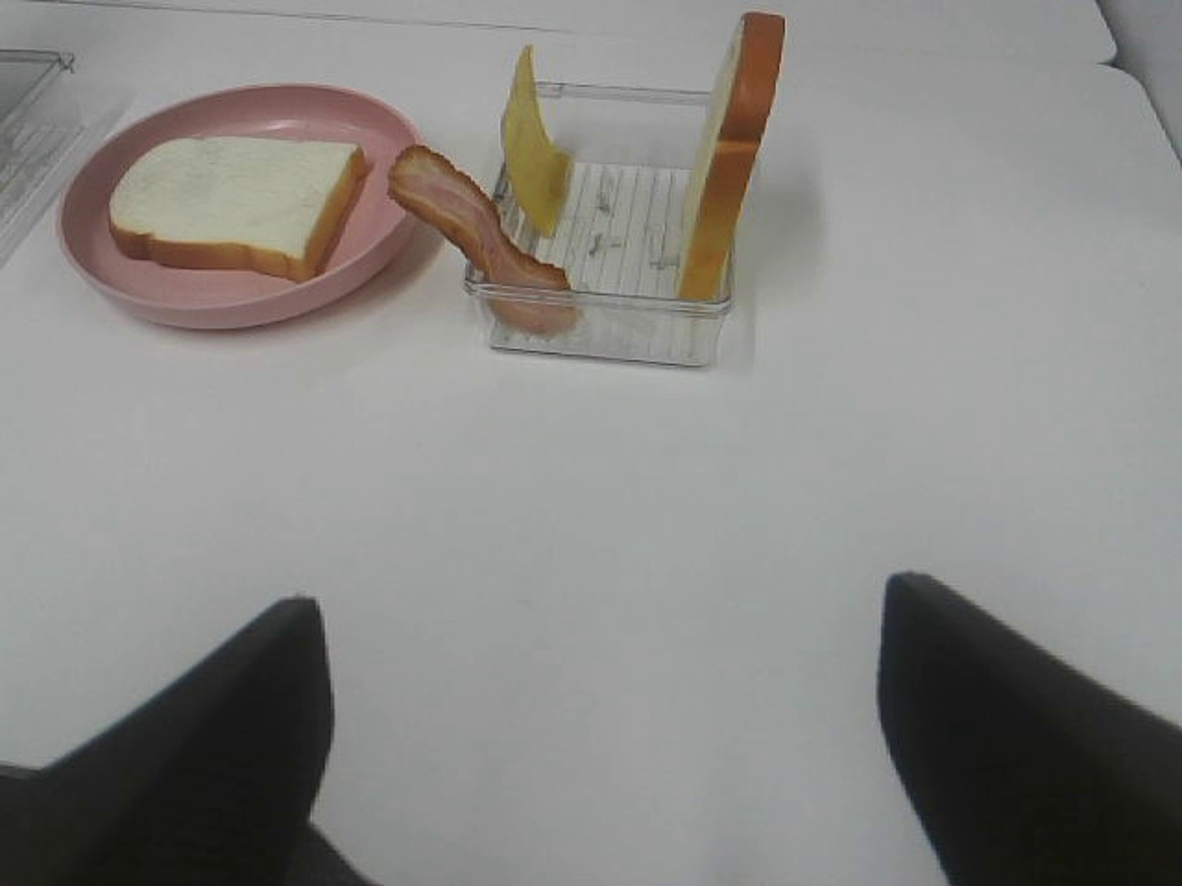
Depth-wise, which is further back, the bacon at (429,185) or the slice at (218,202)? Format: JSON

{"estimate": "slice"}

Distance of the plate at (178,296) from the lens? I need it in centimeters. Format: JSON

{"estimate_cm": 51.0}

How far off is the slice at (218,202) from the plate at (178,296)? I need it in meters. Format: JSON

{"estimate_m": 0.059}

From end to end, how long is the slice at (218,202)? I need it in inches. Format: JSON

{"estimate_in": 5.3}

